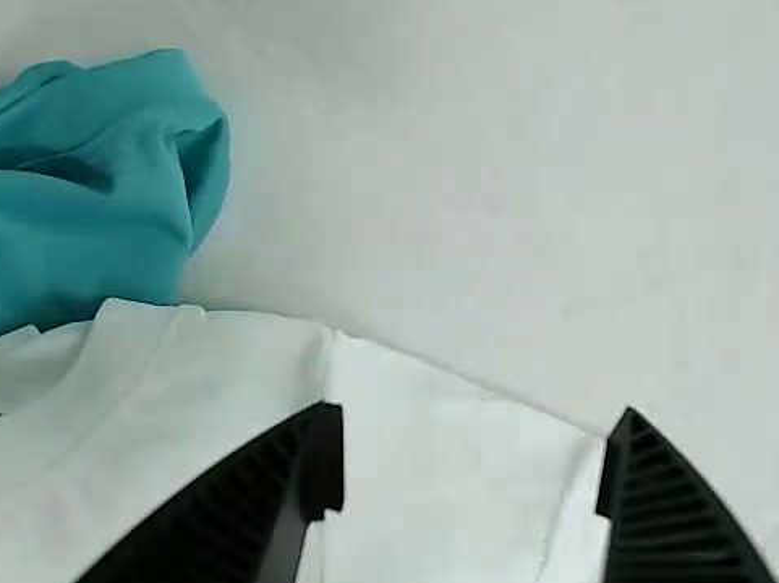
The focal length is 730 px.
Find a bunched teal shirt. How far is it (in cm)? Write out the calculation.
Pixel: (39, 234)
Edge pixels: (1, 87), (62, 324)
Span in the image = sqrt((62 - 1)^2 + (324 - 87)^2) = 245 px
Real span: about 6.9 cm
Distance from the camera = focal length * real span / span in the image = 730 * 6.9 / 245 = 20.6 cm
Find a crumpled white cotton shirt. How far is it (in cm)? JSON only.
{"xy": [85, 420], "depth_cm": 19.9}
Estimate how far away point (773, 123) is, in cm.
23.0
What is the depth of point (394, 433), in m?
0.234
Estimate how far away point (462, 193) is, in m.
0.237
